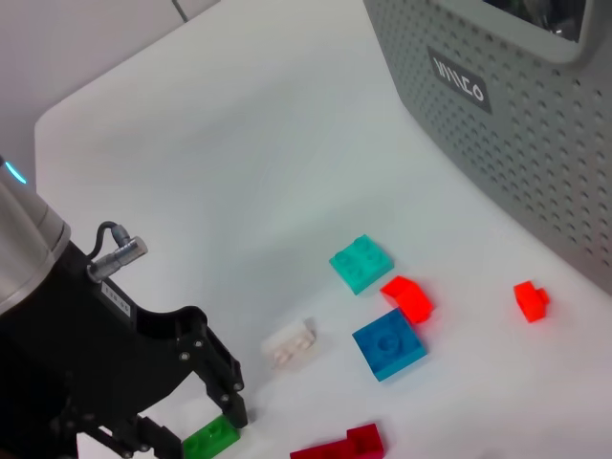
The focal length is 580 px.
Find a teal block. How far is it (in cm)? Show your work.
Pixel: (361, 263)
Edges: (342, 278), (379, 250)
Size in the image = sqrt((379 - 342)^2 + (278 - 250)^2) = 46 px
True size ≈ 3.1 cm
Distance from the camera = focal length * true size / size in the image = 580 * 3.1 / 46 = 39.1 cm
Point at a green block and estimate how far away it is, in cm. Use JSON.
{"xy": [220, 434], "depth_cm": 33.9}
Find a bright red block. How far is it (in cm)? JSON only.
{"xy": [364, 437], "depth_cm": 30.5}
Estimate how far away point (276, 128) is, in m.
0.523
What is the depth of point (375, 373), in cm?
32.3
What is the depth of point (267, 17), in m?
0.666
